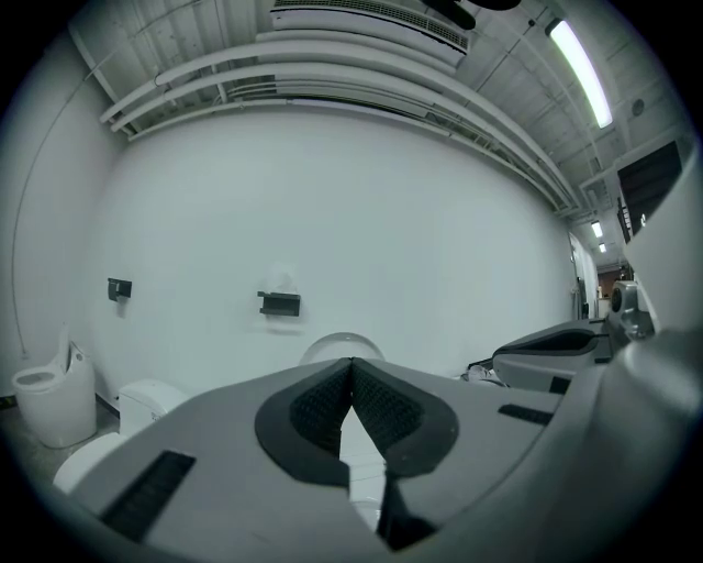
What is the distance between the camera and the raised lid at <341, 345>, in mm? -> 574 millimeters.
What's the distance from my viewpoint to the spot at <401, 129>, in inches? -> 41.2 inches.
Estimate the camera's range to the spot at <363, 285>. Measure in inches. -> 31.3 inches.
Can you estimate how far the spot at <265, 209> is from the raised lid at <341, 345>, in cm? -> 75.2 centimeters.
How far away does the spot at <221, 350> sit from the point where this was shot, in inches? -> 25.0 inches.
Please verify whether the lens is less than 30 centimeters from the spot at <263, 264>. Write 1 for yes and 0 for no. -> 0
